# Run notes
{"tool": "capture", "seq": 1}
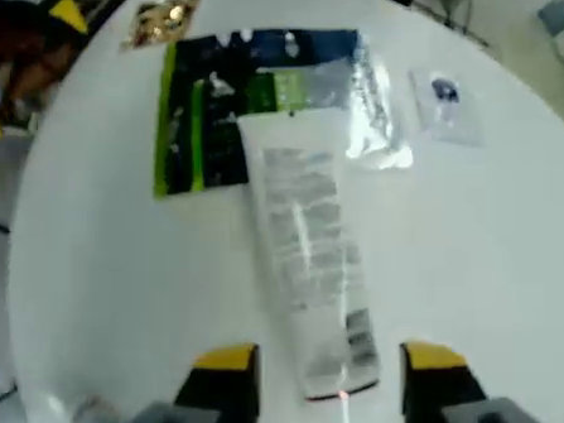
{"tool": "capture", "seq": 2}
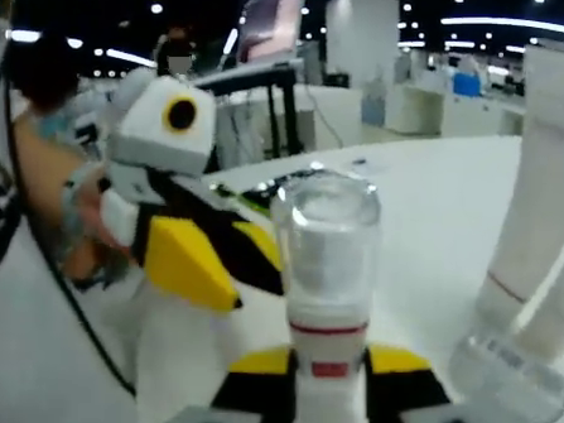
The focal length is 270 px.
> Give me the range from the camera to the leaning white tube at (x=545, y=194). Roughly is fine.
roughly 3 inches
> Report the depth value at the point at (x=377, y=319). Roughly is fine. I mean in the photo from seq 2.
roughly 7 inches
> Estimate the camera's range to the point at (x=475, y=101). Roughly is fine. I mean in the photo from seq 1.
roughly 6 inches
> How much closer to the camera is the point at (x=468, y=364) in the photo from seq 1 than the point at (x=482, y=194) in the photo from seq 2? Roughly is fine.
7 inches
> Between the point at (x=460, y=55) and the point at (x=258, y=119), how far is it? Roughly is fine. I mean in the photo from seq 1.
roughly 8 inches
